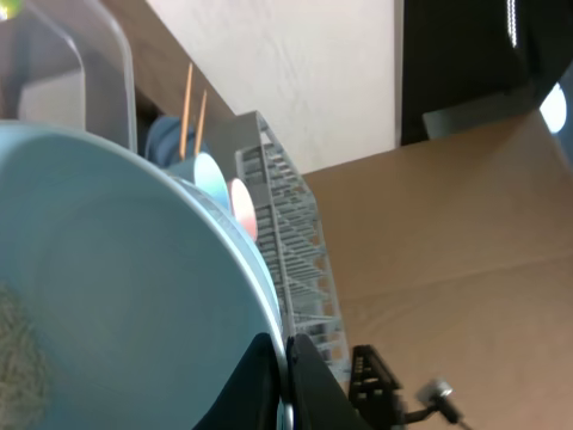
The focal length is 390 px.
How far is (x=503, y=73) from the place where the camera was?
3.104 ft

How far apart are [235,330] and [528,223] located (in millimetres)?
1131

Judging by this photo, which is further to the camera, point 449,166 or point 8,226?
point 449,166

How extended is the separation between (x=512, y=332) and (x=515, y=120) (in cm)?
58.1

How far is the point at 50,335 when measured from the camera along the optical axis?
13.6 cm

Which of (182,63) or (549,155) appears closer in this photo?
(182,63)

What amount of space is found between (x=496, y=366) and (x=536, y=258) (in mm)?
298

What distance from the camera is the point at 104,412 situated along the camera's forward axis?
13.5 centimetres

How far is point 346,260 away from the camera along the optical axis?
1.142m

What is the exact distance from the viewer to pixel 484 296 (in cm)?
103.4

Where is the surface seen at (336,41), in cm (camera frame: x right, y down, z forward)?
(8.8, -31.3, 69.9)

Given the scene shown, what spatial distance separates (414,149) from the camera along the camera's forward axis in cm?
115.2

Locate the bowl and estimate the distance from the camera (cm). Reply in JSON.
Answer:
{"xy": [72, 263], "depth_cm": 13.0}

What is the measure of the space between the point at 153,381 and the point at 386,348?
1.035 m

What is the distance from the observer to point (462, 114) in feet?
3.560

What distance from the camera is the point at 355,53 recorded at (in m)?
0.742

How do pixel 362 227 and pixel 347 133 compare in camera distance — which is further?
pixel 362 227

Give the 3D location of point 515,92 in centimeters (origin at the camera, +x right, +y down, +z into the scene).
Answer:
(61.5, -33.0, 105.2)
